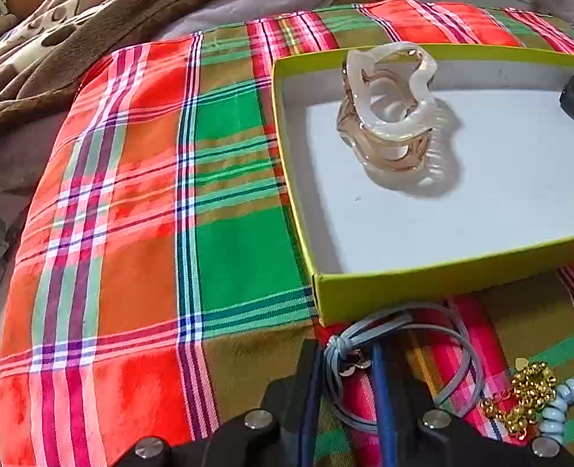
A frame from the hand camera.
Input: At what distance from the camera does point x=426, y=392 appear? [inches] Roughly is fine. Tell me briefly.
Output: Maybe 3in.
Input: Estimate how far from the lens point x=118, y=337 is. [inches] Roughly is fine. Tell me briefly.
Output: About 5in from the camera.
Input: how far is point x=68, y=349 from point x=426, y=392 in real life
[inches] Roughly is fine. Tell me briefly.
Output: I'd say 6in.
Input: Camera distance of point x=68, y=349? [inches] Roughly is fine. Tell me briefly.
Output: Approximately 5in.
